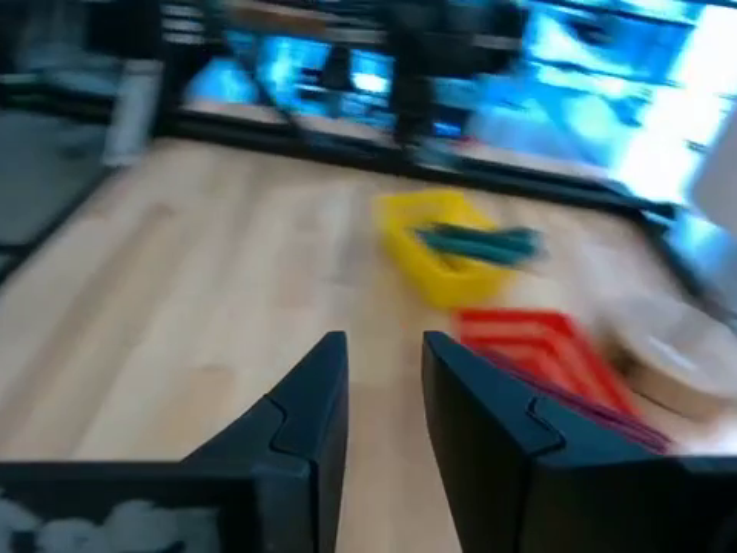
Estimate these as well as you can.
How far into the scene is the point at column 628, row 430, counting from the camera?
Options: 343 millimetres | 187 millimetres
343 millimetres
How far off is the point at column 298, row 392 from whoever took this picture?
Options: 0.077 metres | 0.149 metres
0.077 metres
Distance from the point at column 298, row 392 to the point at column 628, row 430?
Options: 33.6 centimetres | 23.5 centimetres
33.6 centimetres
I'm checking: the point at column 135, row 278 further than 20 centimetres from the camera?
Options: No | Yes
Yes
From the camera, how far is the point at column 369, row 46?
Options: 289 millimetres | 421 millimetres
421 millimetres
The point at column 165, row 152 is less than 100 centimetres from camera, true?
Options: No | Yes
Yes
